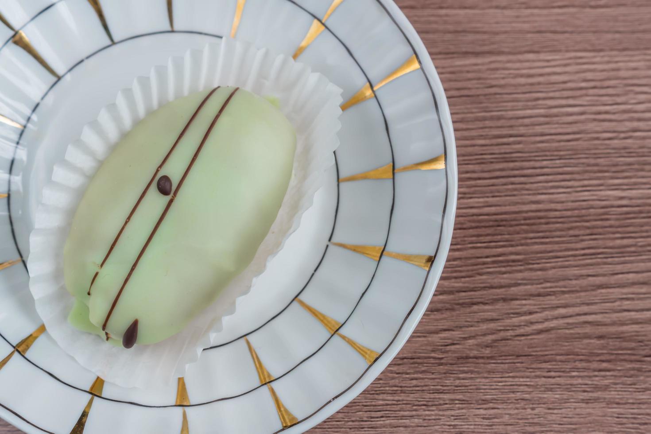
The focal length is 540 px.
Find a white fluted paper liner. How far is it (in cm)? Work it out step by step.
Position in the image: (101, 140)
Edges: (64, 348), (288, 56)
Apparent span = sqrt((288 - 64)^2 + (348 - 56)^2) = 368 px
Real span: about 10.4 cm
Distance from the camera = focal length * real span / apparent span = 540 * 10.4 / 368 = 15.3 cm
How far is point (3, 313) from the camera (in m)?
0.156
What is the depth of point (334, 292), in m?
0.162
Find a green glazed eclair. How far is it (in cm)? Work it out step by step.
Position in the image: (176, 214)
Edges: (87, 329), (264, 99)
Apparent span = sqrt((264 - 87)^2 + (329 - 99)^2) = 290 px
Real span: about 7.7 cm
Distance from the camera = focal length * real span / apparent span = 540 * 7.7 / 290 = 14.3 cm
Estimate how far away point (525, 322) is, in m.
0.173
